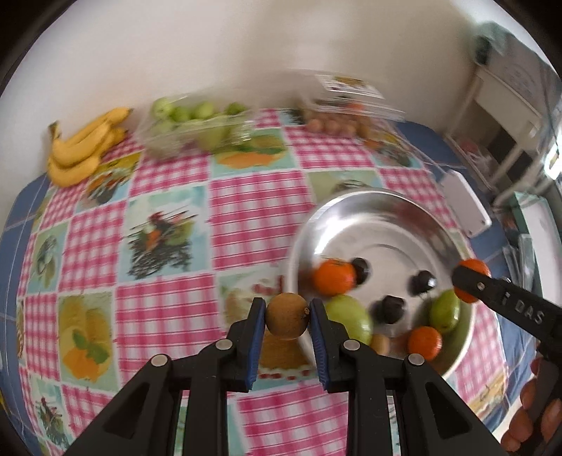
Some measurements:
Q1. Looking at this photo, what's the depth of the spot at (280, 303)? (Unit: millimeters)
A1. 110 millimeters

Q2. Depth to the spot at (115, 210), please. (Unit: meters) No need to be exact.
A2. 0.23 meters

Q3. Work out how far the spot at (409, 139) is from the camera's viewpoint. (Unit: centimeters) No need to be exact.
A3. 37 centimeters

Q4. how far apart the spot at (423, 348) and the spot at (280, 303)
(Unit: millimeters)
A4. 160 millimeters

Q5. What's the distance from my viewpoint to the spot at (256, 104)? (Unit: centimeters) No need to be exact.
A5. 26 centimeters

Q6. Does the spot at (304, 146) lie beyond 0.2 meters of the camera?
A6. yes

